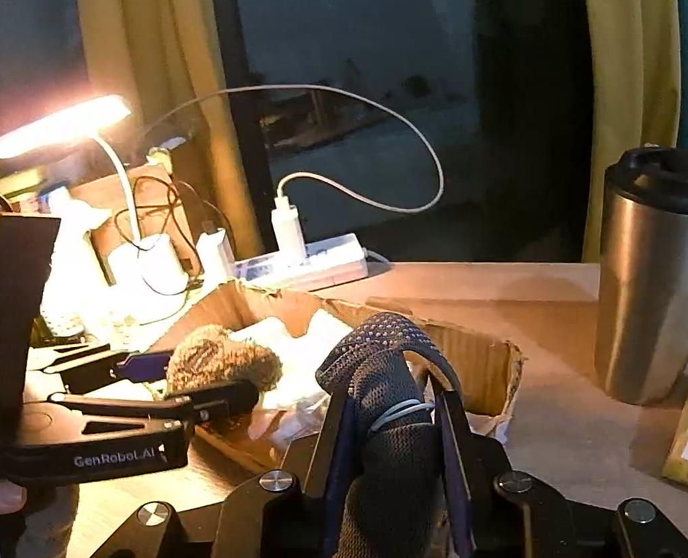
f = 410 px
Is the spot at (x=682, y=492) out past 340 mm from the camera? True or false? false
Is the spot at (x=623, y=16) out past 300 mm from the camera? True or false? true
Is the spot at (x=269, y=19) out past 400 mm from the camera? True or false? true
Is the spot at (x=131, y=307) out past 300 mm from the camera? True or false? true
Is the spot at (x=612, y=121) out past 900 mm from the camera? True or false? false
